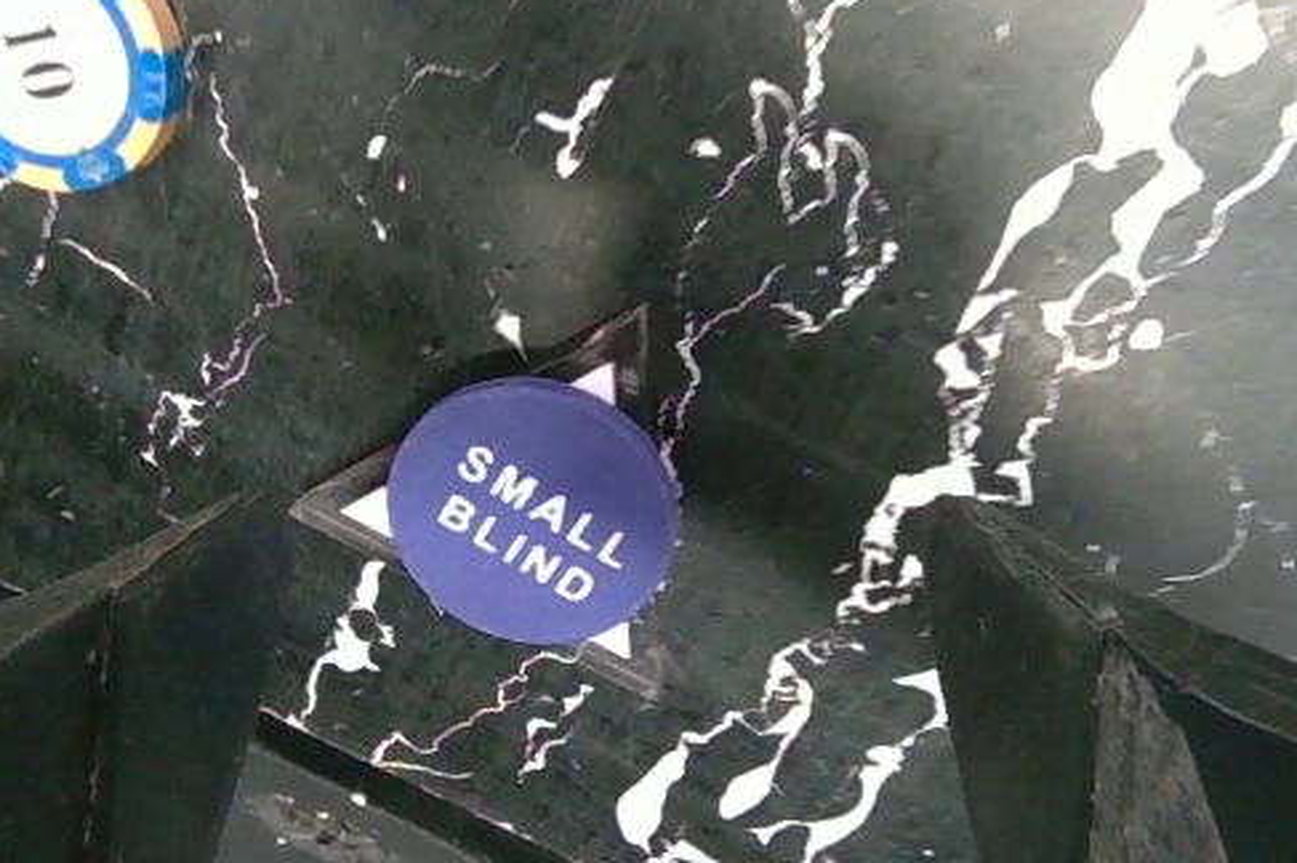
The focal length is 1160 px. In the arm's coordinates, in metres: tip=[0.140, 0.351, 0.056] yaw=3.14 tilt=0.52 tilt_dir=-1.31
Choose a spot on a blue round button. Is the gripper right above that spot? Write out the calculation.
Blue round button: at (536, 499)
Going straight down, the gripper lands at: (640, 416)
Gap right in the picture ≈ -0.016 m
Gap up in the picture ≈ -0.014 m
Picture right, in the arm's axes = (cos(yaw), sin(yaw)) = (cos(3.14), sin(3.14)) = (-1.000, 0.002)
Picture up, in the arm's axes = (-sin(yaw), cos(yaw)) = (-0.002, -1.000)
Move = gap right * picture right + gap up * picture up = -0.016 * (-1.000, 0.002) + (-0.014) * (-0.002, -1.000) = (0.016, 0.014) m
Goal = tip + move = (0.140, 0.351) + (0.016, 0.014) = (0.156, 0.365) m
Distance to move = sqrt(0.016^2 + 0.014^2) = 0.021 m
Lined up (within 0.02 m)? 0.021 >= 0.02, so no
